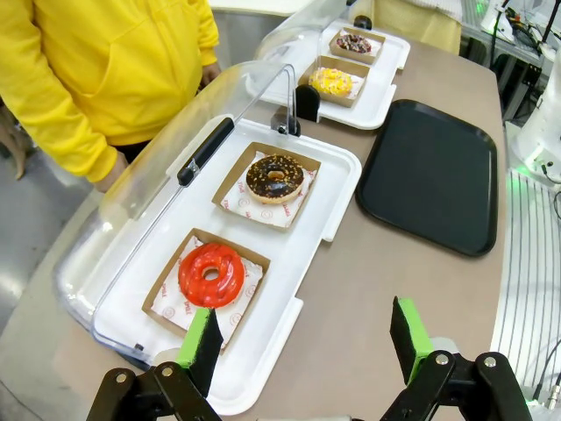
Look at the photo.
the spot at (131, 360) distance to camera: 13 inches.
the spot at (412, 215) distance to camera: 20 inches.
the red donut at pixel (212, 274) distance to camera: 17 inches.
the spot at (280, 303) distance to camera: 17 inches.
